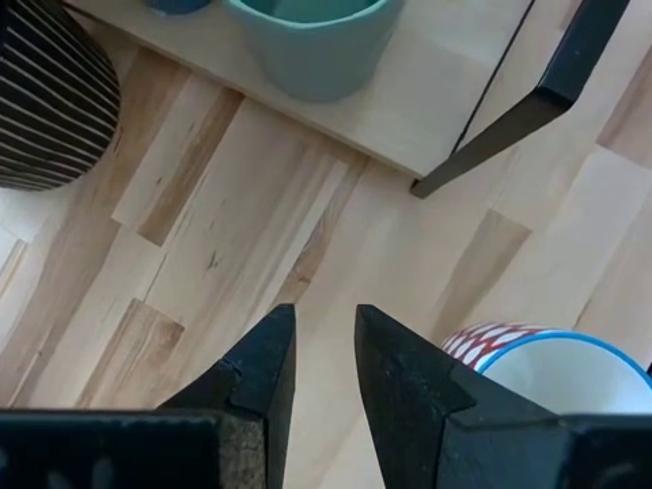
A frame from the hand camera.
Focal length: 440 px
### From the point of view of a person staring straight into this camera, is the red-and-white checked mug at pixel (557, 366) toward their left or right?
Left

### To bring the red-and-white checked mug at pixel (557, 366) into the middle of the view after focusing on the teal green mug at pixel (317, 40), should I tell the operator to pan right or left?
Right

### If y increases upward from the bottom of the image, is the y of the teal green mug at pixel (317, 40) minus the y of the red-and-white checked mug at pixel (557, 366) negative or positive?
Positive

